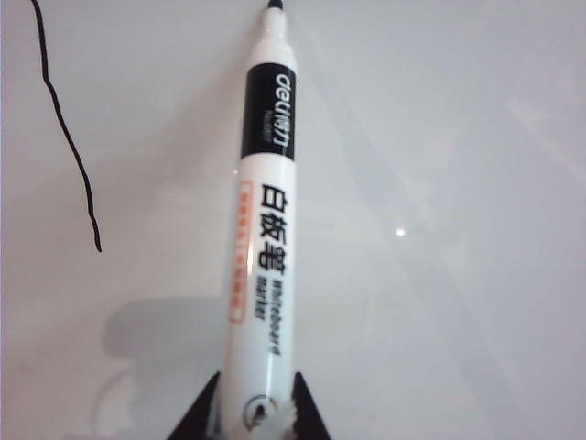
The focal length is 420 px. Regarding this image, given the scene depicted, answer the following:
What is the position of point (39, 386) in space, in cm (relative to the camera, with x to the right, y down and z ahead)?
(-16.4, 10.6, 26.4)

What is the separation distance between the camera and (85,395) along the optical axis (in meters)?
0.259

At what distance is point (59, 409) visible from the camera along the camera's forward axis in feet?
0.889

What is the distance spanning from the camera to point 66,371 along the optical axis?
9.89 inches

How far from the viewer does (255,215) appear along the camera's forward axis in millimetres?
96

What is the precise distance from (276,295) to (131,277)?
0.142 m

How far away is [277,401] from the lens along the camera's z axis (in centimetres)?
8.3

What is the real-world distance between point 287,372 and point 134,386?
194 millimetres

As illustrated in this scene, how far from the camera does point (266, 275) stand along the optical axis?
9.3cm

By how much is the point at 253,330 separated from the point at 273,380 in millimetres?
11

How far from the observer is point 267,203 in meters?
0.098

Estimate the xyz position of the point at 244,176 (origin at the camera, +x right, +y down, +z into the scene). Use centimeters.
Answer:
(-1.3, -1.0, 10.1)

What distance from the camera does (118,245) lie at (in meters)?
0.206

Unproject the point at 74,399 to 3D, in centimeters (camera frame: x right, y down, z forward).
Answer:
(-14.1, 11.4, 26.4)

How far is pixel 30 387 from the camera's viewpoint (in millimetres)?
267
